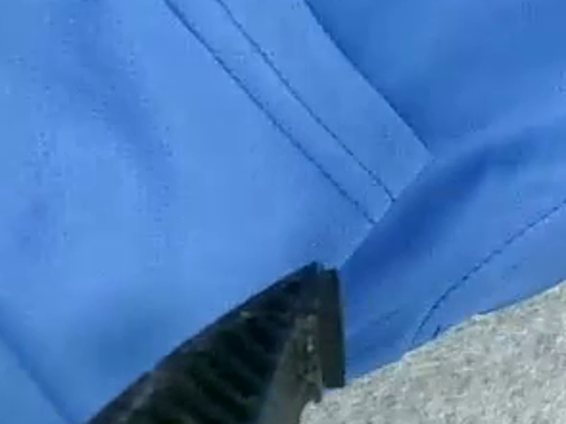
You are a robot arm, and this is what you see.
Q: Tell me if the blue cloth at pixel column 169, row 14 is nearer to the camera than 70 millimetres. Reply YES or NO.
A: NO.
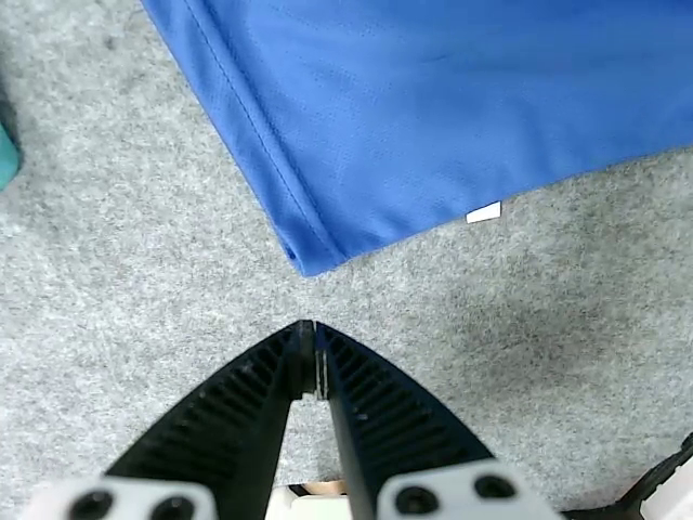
Q: Tell me if the point at column 580, row 207 is nearer to the camera than 410 millimetres. Reply YES or NO.
A: YES.
